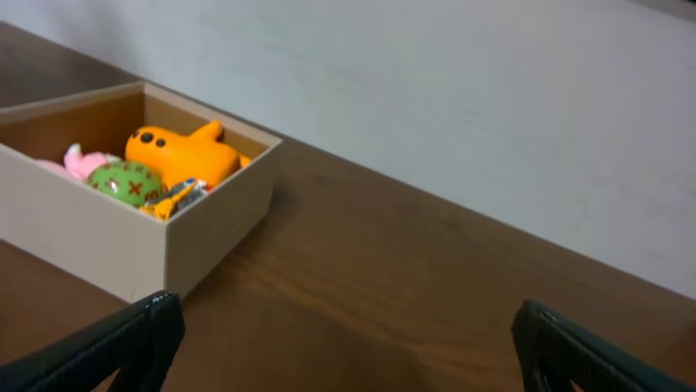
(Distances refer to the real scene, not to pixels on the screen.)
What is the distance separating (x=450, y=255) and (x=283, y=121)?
373 millimetres

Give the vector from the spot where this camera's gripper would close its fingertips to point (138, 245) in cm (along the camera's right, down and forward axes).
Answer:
(-14.2, 0.0, 14.8)

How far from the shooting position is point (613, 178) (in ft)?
1.782

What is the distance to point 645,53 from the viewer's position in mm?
467

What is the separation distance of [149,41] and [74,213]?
1.705ft

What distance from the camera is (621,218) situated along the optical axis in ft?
1.859

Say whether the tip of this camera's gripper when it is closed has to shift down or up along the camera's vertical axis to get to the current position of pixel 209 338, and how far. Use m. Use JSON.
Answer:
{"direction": "down", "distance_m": 0.080}

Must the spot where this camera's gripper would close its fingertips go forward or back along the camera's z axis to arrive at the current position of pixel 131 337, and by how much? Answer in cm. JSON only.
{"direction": "back", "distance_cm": 1.8}

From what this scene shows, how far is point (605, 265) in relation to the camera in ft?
1.967

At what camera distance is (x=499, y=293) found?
17.49 inches

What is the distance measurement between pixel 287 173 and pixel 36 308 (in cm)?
33.1

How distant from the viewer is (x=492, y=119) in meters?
0.552

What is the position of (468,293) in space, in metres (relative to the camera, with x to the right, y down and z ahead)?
(0.149, 0.119, 0.425)

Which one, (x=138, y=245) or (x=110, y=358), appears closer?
(x=110, y=358)

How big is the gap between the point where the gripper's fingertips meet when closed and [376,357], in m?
0.246

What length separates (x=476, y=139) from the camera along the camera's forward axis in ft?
1.875

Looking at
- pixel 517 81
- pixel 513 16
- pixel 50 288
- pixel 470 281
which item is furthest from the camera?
pixel 517 81

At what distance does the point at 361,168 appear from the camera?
62.9 cm

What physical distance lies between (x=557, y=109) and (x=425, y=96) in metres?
0.194

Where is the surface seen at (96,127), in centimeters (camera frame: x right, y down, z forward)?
(-26.0, -6.9, 36.5)

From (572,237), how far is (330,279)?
46.6 cm

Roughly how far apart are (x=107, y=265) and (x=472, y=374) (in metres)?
0.327

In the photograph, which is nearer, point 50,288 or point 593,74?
point 50,288

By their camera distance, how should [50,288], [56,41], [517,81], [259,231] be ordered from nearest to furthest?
[50,288] → [259,231] → [517,81] → [56,41]

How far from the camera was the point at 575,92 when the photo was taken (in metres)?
0.506

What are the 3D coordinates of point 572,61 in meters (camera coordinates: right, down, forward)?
(0.320, -0.187, 0.491)

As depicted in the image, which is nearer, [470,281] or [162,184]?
[162,184]
